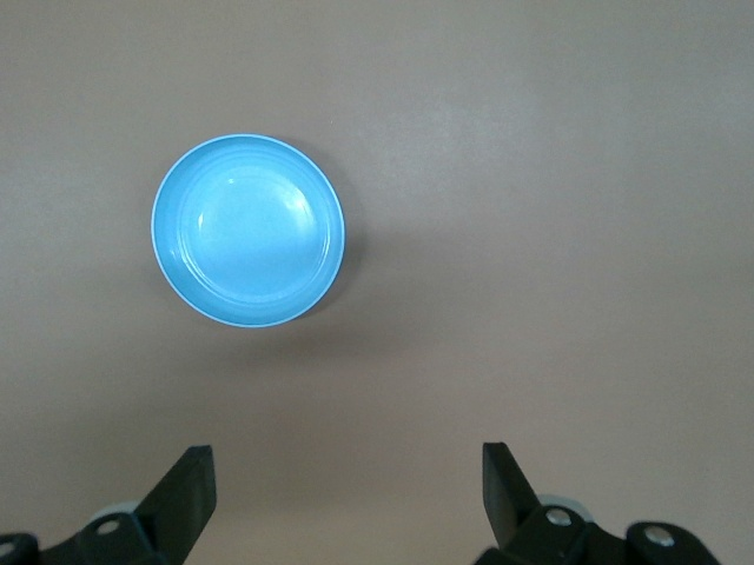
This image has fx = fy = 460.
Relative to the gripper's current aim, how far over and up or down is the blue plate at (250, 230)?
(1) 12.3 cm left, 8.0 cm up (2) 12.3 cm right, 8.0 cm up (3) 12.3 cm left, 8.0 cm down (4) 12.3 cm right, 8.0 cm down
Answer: 1
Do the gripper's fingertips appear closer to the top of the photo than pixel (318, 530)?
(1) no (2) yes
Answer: 2
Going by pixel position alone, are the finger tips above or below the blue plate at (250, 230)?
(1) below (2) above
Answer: 1
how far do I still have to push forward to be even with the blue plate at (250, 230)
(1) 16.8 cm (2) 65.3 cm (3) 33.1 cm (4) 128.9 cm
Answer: 3
